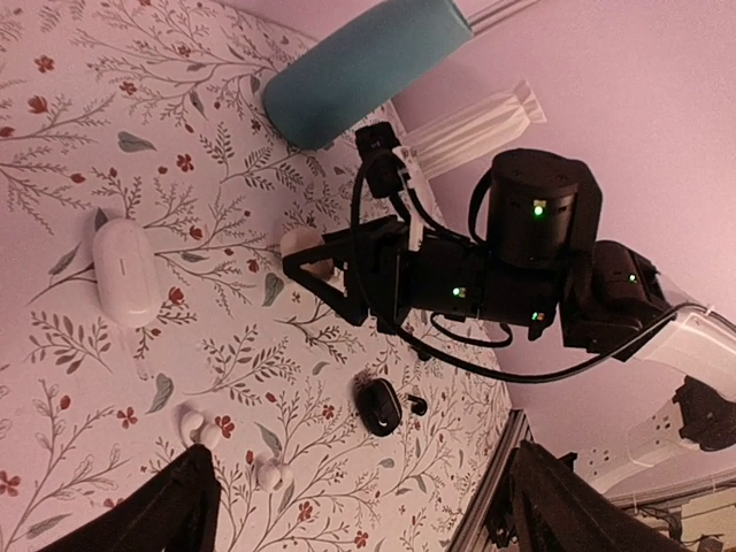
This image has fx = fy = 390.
So how much further back is the point at <553, 441> than the point at <434, 254>, then? Answer in a sentence.
In this image, the point at <553, 441> is behind the point at <434, 254> by roughly 17.2 in.
What's the distance to the point at <384, 79> from the camera position? Answer in a sentence.
The point at <384, 79> sits 13.2 in from the camera.
How far back from the lens is the point at <326, 411>? Answer in a sentence.
From the lens, the point at <326, 411> is about 12.4 in away.
Work out which of the point at <599, 400> and the point at <242, 482> is closer to the camera. Answer in a sentence.
Of the point at <242, 482> and the point at <599, 400>, the one nearer the lens is the point at <242, 482>.
Estimate how far from the lens the point at <499, 167> is. Answer in a sentence.
The point at <499, 167> appears at a camera distance of 8.6 in.
Say how far the point at <434, 254> is from the point at <499, 167>. Answer in a sentence.
The distance separating the point at <434, 254> and the point at <499, 167> is roughly 3.2 in.
